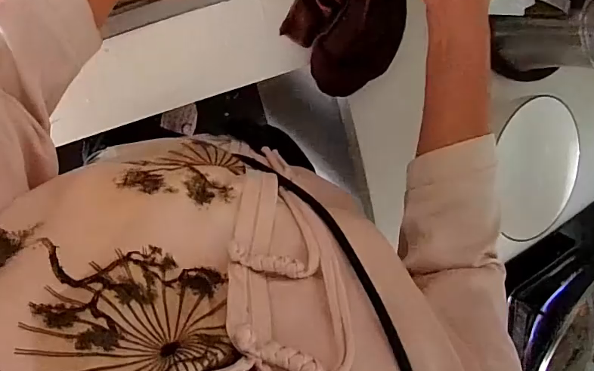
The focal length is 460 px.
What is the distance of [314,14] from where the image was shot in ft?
1.681

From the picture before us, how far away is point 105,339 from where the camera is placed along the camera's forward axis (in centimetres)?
16.5

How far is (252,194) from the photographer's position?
0.279 meters

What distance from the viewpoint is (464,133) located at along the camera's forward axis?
35.0 centimetres

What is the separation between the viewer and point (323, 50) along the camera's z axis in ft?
1.649

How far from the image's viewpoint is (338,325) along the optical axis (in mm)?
218

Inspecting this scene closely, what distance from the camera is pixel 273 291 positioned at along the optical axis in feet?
0.770

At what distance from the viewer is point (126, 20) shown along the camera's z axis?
1.522ft
